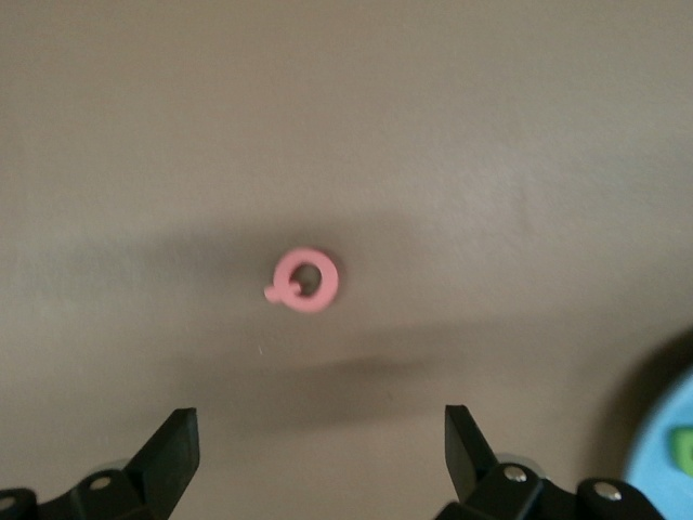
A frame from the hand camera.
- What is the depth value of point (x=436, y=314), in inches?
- 8.7 inches
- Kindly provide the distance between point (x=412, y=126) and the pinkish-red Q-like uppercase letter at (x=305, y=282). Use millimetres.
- 98 millimetres
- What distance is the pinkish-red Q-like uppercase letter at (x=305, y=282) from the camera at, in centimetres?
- 22.4 centimetres
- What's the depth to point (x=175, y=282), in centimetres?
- 22.9 centimetres
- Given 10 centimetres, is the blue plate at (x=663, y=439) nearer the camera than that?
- No
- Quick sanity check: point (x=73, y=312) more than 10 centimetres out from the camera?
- Yes
